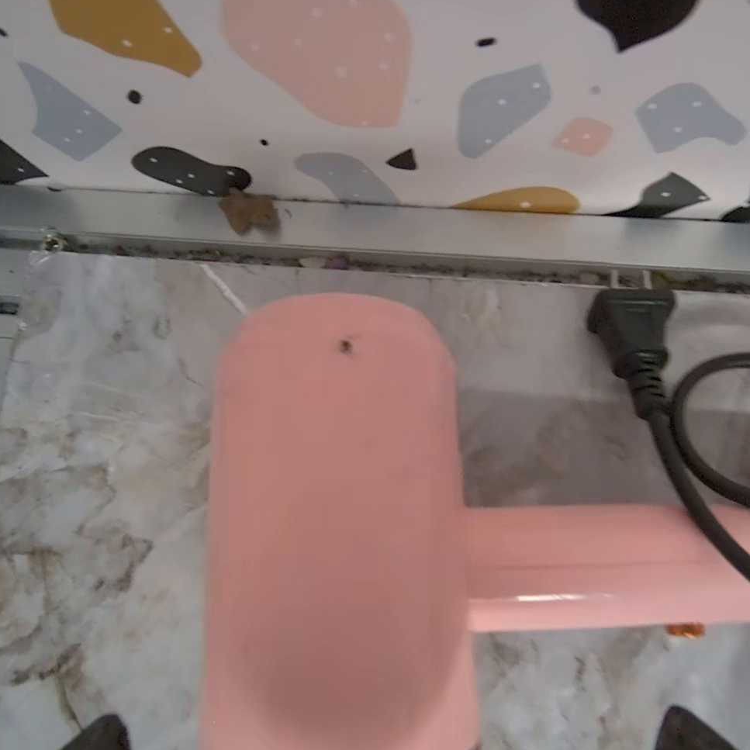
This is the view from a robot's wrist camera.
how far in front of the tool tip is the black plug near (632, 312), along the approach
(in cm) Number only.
12.1
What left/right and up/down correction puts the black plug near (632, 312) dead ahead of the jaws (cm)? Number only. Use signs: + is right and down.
[8.4, -4.3]
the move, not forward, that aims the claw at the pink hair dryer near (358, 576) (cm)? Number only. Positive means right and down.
[-0.9, -0.1]
